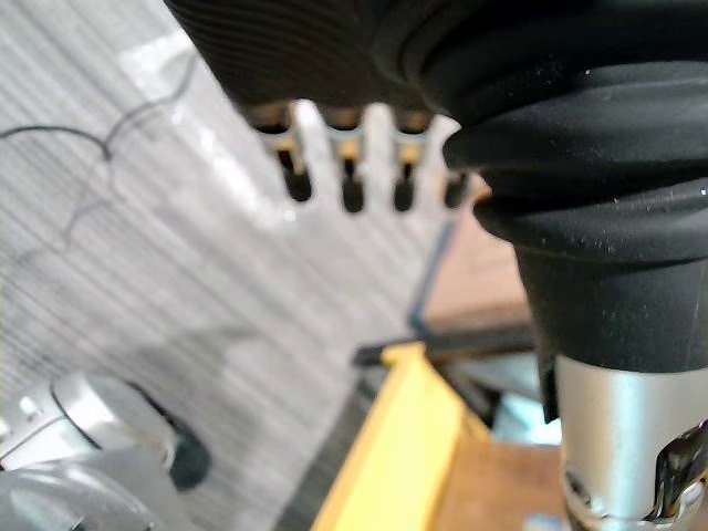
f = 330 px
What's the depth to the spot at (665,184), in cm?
Seen from the camera, the spot at (665,184) lies at a depth of 4.8 centimetres.
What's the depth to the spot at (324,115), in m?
The distance from the camera to the spot at (324,115) is 0.113 metres.
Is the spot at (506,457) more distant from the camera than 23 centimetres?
yes
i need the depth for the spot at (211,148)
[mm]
The spot at (211,148) sits 639 millimetres from the camera.
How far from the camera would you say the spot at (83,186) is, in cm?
The spot at (83,186) sits 49.7 centimetres from the camera.
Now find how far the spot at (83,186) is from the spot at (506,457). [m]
The spot at (506,457) and the spot at (83,186) are 0.742 metres apart.
